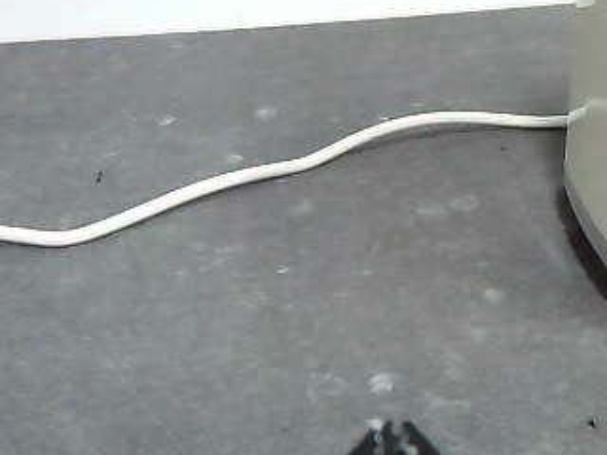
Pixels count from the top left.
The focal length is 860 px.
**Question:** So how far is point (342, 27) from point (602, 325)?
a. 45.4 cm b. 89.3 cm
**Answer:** a.

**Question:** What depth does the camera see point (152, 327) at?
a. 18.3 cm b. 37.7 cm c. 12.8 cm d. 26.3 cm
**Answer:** b.

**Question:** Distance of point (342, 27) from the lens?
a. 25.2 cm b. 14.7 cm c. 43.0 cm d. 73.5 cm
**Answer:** d.

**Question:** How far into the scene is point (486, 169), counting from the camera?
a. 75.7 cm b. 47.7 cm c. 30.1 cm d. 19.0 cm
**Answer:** b.

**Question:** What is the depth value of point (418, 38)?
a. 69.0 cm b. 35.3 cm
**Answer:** a.

